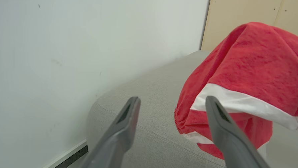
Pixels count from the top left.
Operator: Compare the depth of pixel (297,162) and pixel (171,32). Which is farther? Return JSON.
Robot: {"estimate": "pixel (171,32)"}
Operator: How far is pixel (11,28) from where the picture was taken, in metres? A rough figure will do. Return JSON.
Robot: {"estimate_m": 0.43}
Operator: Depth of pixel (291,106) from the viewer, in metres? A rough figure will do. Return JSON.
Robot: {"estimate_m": 0.14}
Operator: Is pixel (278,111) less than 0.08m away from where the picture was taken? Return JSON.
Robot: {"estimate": false}
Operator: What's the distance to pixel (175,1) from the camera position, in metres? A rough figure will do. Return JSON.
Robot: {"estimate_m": 1.03}
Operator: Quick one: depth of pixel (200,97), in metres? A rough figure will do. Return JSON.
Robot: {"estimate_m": 0.18}
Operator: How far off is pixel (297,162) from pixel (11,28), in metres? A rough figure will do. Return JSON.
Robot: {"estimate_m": 1.28}
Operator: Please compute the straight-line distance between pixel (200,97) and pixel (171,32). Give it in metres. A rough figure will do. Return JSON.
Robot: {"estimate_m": 1.02}
